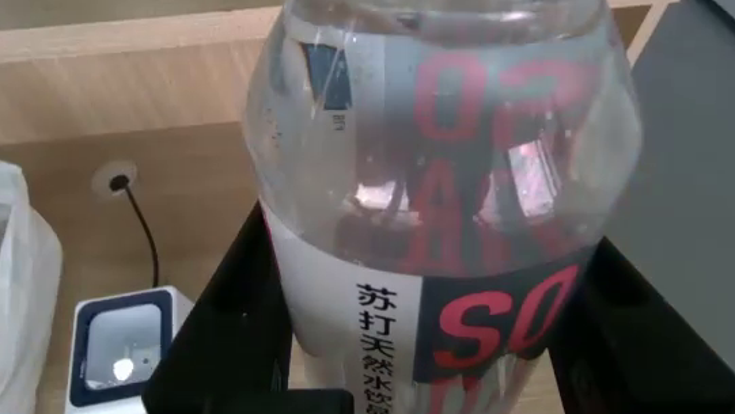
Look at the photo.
What is the distance between the camera and the surface at [114, 257]?
a: 43.1 inches
b: 20.0 inches
=> b
Tell me the distance from the camera to the surface at [211, 369].
a: 2.7 inches
b: 1.3 inches
=> a
Identify the one closer to the camera: the surface at [624, 337] or the surface at [86, 311].
a: the surface at [86, 311]
b: the surface at [624, 337]
=> b
Next: the surface at [7, 266] or the surface at [230, 327], which is closer to the camera?
a: the surface at [230, 327]
b: the surface at [7, 266]
=> a
Distance of the surface at [230, 327] relative to the surface at [211, 369] in inches?
=> 0.3 inches.
